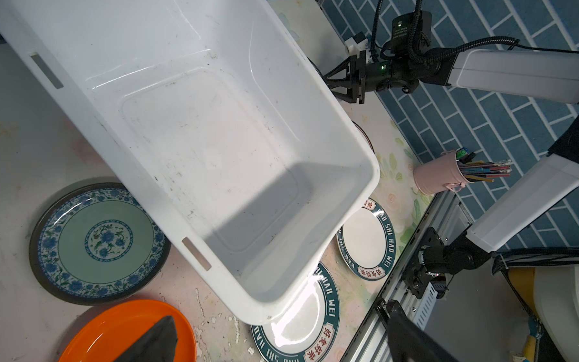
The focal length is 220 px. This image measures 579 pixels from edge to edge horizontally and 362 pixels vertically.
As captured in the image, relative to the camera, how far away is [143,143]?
13.09 inches

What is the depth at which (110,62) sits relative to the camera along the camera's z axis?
1.075 feet

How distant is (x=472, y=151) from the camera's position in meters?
0.68

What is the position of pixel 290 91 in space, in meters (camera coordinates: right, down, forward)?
(0.000, -0.150, 0.408)

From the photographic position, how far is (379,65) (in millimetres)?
506

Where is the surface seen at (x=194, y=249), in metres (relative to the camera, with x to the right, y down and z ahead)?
(-0.094, 0.064, 0.206)

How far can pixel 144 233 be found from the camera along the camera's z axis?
1.010 feet

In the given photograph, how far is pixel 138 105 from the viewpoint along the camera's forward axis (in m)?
0.35

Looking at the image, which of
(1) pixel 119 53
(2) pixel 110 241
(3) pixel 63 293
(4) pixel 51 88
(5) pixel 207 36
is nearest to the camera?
(4) pixel 51 88

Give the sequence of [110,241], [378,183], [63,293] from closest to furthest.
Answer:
[63,293], [110,241], [378,183]

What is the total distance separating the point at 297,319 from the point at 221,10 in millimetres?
525

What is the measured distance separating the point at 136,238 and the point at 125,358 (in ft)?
0.95

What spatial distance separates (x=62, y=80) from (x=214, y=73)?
0.897ft

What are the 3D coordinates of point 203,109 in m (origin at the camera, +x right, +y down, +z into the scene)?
(-0.161, -0.123, 0.409)

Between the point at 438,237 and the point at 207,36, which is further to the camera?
the point at 438,237

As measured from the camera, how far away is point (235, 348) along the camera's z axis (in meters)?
0.32

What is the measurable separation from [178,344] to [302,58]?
442mm

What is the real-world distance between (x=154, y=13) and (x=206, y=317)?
430 mm

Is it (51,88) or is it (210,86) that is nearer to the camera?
(51,88)

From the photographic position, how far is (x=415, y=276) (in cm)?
52.9

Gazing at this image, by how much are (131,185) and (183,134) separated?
192 millimetres

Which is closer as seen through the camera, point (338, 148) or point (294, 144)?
point (338, 148)

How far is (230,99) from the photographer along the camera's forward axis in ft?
1.45
